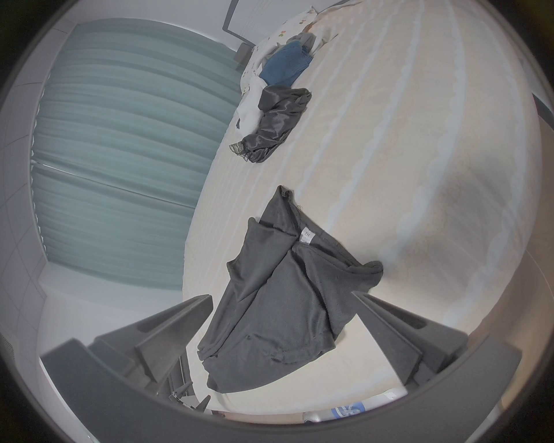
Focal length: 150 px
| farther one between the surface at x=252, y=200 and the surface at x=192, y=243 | The surface at x=192, y=243 |
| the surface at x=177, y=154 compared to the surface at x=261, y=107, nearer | The surface at x=261, y=107 |
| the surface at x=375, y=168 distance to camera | 13.7 cm |
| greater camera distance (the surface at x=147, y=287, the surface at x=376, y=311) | The surface at x=147, y=287 |
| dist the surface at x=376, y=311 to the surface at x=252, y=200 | 32.1 cm |
